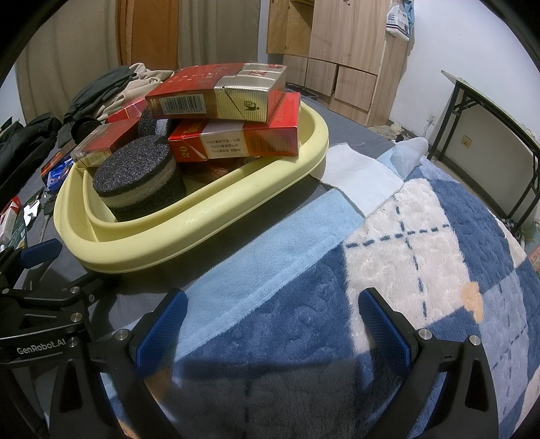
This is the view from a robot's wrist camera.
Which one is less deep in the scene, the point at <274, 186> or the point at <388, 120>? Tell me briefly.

Closer: the point at <274, 186>

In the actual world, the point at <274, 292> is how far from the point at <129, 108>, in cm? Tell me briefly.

Looks like 42.4 cm.

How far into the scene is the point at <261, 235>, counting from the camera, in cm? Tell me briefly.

I'd estimate 12.9 cm.

